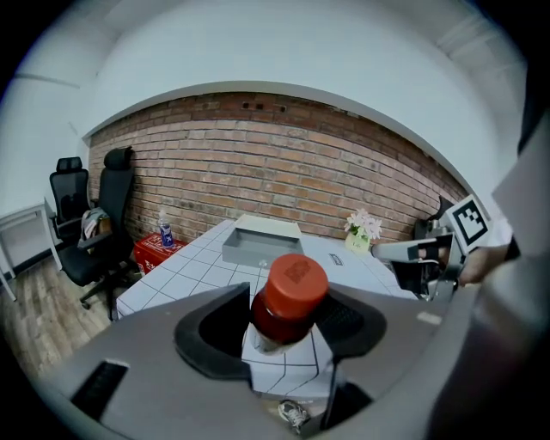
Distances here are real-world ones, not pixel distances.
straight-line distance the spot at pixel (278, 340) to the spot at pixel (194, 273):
30.0 cm.
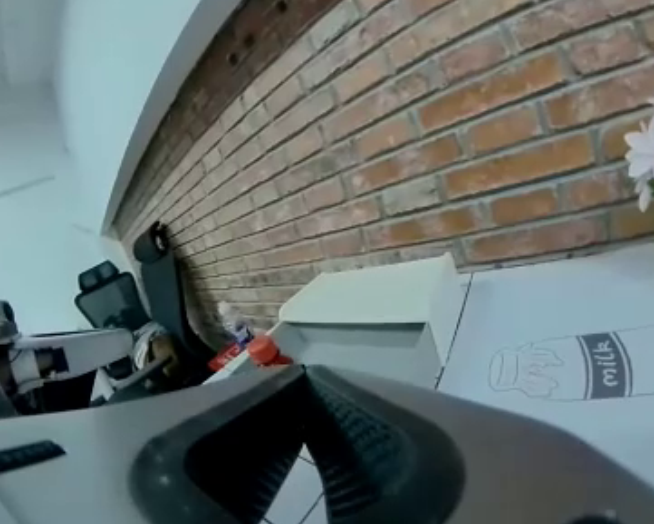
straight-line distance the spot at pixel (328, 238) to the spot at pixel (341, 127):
24.8 cm.
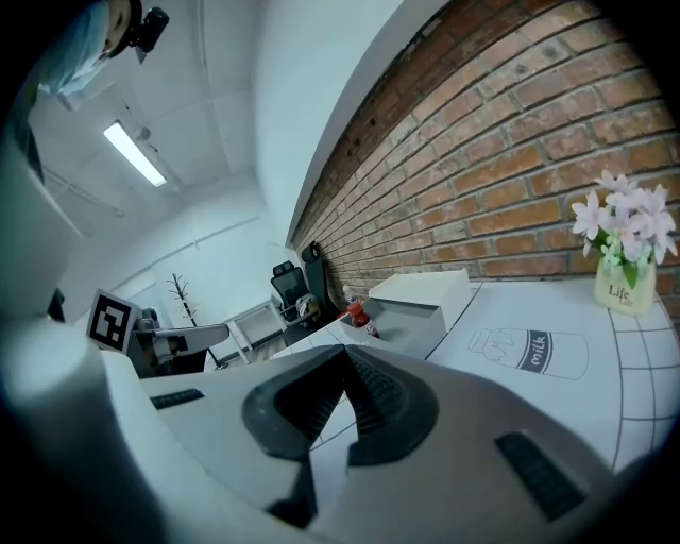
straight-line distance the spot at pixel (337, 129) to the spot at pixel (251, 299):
276.6 cm.
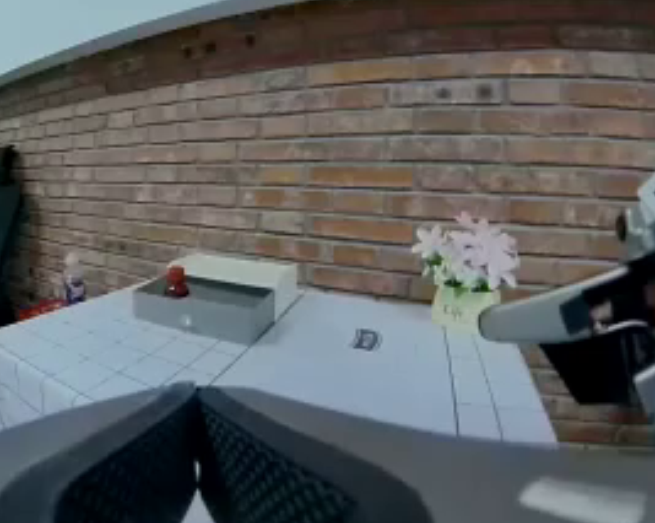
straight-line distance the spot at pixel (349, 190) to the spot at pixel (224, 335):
44.1 cm.
